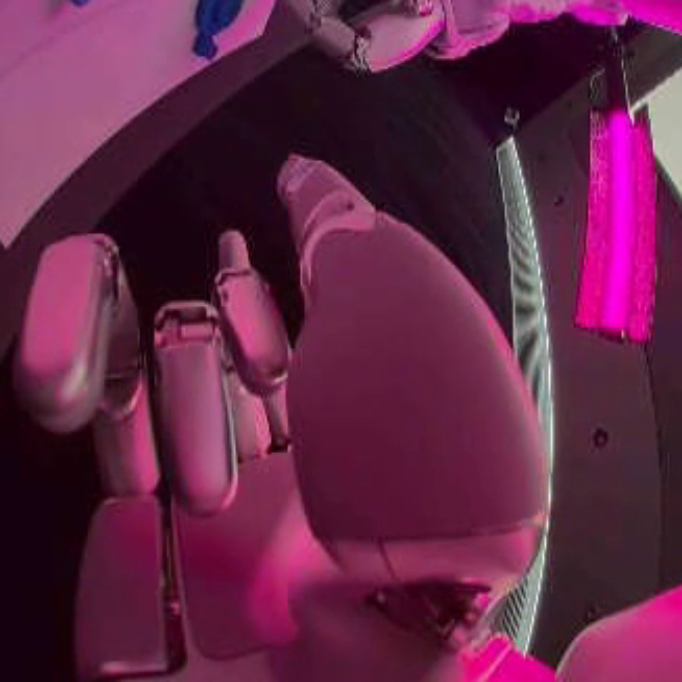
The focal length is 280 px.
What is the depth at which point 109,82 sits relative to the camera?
0.123 metres

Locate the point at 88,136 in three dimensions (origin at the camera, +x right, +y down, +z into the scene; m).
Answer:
(-0.201, -0.123, 0.138)

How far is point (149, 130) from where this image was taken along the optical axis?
21.9 centimetres

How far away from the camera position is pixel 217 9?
6.46 inches

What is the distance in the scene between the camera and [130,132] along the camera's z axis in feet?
0.622

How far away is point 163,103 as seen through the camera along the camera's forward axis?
8.35 inches

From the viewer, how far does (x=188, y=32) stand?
165 mm

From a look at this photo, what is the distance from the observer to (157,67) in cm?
16.3

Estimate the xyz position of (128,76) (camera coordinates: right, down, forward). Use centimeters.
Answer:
(-16.9, -16.3, 13.7)

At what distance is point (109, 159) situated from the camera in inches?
7.27

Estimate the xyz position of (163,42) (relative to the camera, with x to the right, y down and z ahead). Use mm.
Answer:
(-149, -198, 148)

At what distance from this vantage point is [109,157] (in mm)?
182
